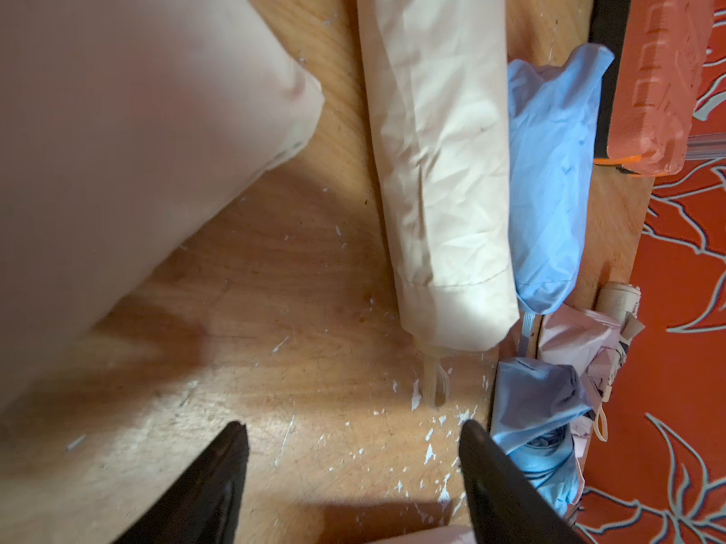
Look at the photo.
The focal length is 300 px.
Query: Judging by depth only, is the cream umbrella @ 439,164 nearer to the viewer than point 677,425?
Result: yes
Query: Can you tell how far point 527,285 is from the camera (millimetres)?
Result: ~238 millimetres
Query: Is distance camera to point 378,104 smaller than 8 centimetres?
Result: no
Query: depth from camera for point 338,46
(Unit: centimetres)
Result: ~12.1 centimetres
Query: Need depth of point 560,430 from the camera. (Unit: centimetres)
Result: ~26.9 centimetres
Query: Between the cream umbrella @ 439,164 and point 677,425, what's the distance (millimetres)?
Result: ~813 millimetres
